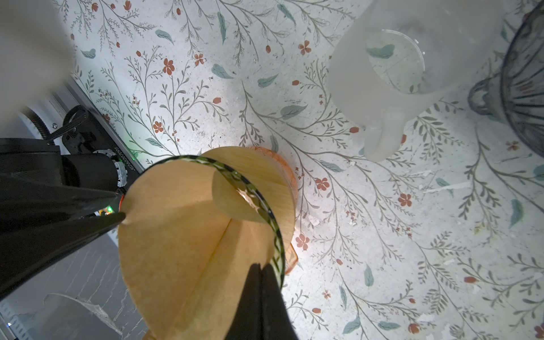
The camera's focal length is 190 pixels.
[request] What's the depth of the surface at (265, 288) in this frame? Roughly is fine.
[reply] The surface at (265, 288) appears at a camera distance of 75 millimeters.
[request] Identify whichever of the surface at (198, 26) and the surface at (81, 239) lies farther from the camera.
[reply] In terms of distance to the camera, between the surface at (198, 26) and the surface at (81, 239) the larger belongs to the surface at (198, 26).
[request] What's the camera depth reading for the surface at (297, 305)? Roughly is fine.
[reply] The distance between the camera and the surface at (297, 305) comes out to 252 millimeters.
